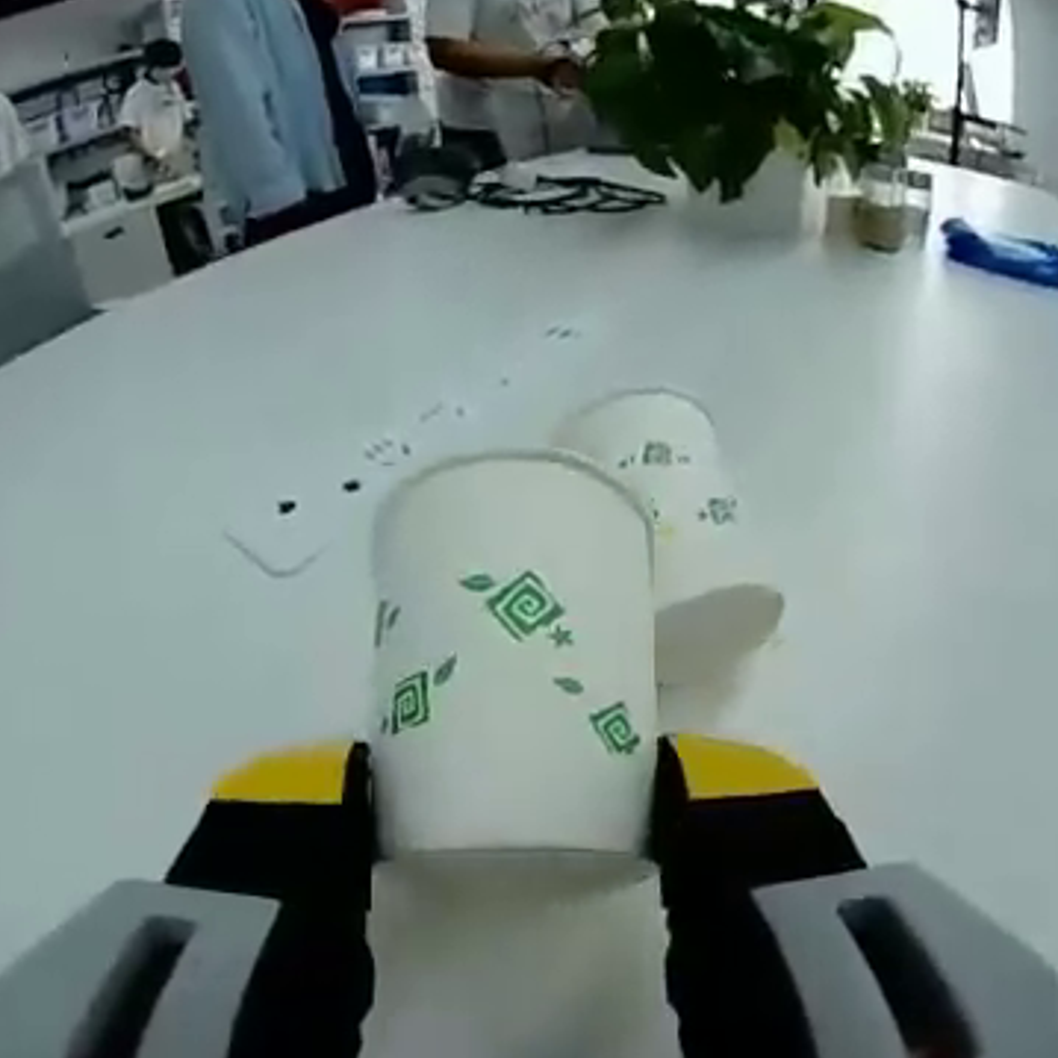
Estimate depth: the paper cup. 9.8 centimeters
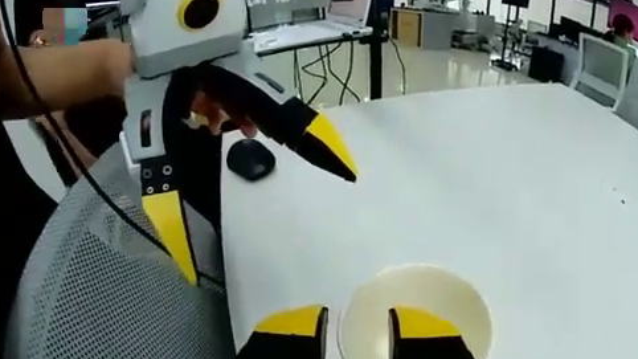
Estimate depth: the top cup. 13.7 centimeters
